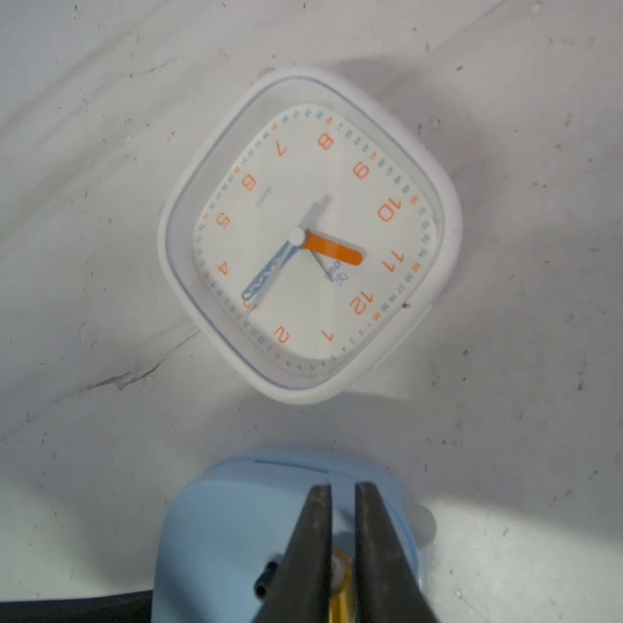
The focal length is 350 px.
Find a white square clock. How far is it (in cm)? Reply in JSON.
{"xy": [309, 226], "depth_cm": 12.3}
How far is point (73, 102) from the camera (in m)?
0.22
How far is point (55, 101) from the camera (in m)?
0.23
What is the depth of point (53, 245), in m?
0.21
